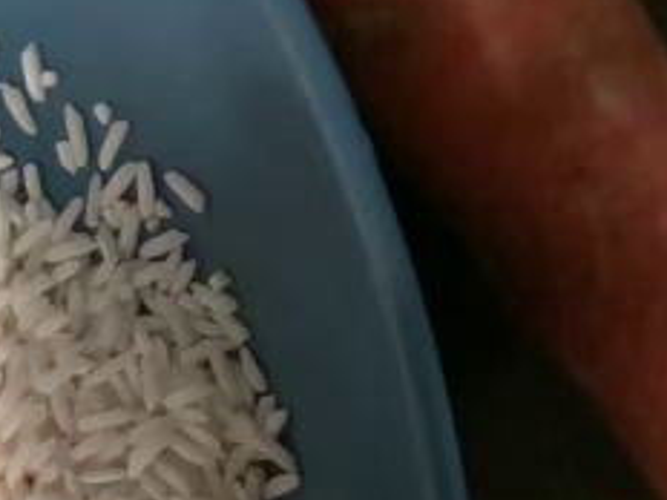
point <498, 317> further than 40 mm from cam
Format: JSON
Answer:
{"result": true}
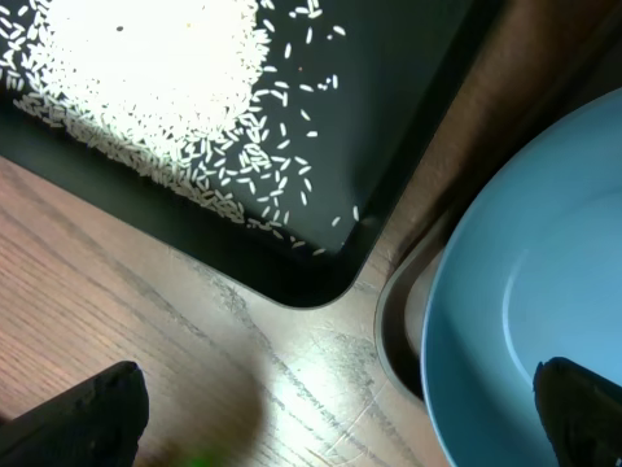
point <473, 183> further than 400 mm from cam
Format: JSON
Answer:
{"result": false}
